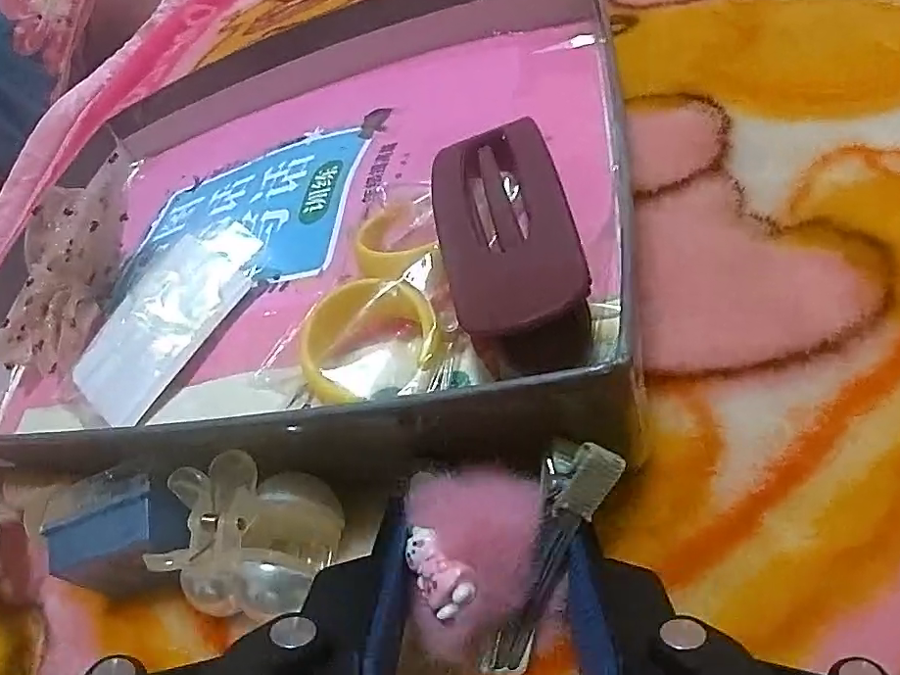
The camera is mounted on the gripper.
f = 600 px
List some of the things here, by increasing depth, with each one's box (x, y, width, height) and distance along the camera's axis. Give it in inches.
- blue small box: [41, 474, 149, 125]; 5.0 in
- yellow ring: [299, 278, 143, 126]; 6.2 in
- yellow ring: [355, 205, 83, 75]; 6.3 in

